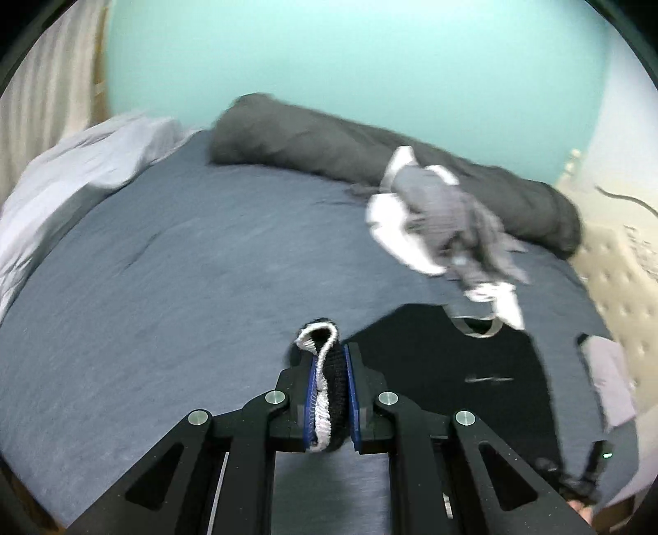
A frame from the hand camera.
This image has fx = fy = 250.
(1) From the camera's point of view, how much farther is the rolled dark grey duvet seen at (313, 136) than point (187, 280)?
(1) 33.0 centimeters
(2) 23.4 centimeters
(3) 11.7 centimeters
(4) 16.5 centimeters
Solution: 1
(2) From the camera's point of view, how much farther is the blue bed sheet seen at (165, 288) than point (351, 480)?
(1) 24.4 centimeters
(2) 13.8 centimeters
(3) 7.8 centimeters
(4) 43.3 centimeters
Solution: 2
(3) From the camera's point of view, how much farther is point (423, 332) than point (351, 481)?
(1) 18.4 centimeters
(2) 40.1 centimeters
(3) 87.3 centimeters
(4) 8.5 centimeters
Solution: 1
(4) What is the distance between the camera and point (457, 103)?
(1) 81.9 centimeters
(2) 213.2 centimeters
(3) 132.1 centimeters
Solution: 1
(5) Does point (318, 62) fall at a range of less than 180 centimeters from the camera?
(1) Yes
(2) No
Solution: 1
